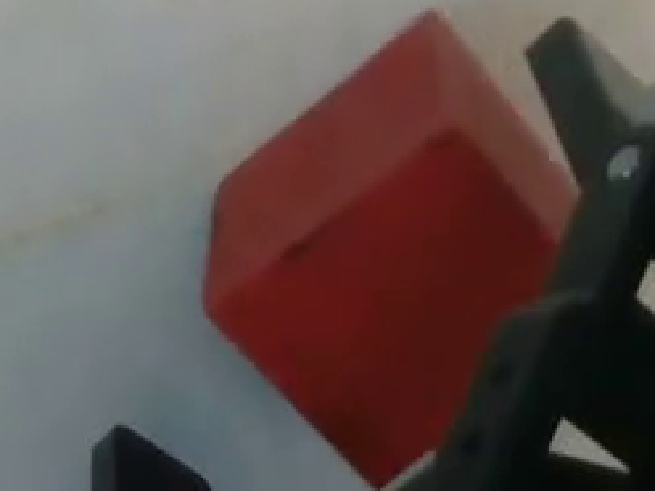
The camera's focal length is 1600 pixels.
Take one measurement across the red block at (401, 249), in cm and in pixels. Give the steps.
Actual span ≈ 6.2 cm
Edge pixels: (259, 369), (537, 137)
Span in pixels = √((537 - 259)² + (369 - 137)²) = 362 px
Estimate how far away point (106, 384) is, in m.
0.32
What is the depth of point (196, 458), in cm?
32.4
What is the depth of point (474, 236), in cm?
23.9
